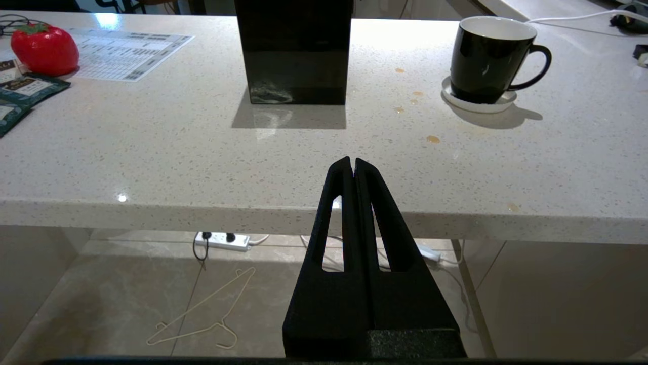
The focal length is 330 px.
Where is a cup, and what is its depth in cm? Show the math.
Location: (493, 42)
Opposite edges: (495, 101), (507, 19)
Span in pixels = sqrt((507 - 495)^2 + (101 - 19)^2) = 83 px
Physical span ≈ 10.8 cm
Distance = focal length * physical span / span in pixels = 330 * 10.8 / 83 = 42.9 cm
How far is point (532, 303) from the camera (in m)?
0.804
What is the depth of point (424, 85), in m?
0.517
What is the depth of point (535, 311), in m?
0.791
